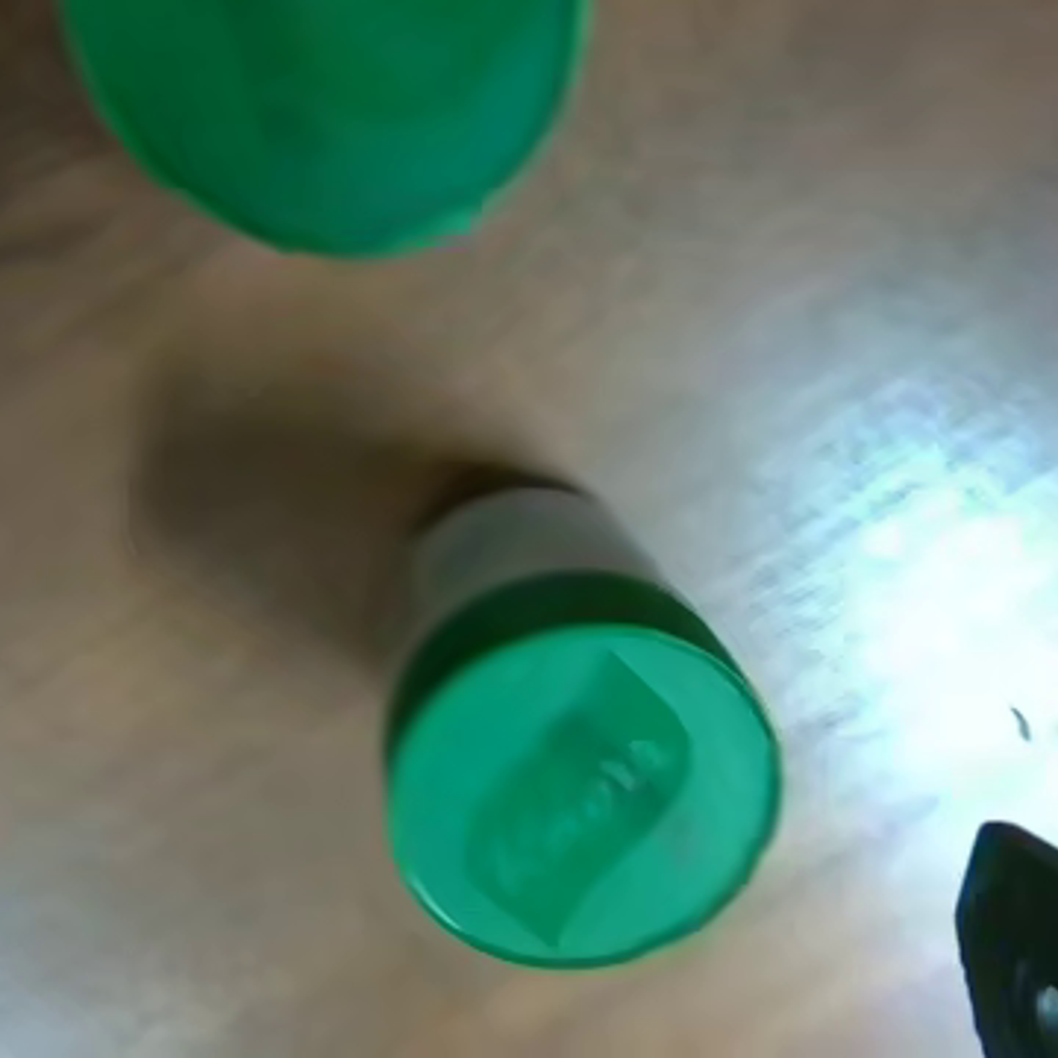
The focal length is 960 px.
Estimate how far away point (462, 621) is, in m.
0.158
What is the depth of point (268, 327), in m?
0.210
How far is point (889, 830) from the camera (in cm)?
26.1
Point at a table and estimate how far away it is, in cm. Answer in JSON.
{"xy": [1012, 559], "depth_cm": 24.0}
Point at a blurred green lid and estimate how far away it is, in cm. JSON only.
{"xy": [321, 92], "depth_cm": 12.1}
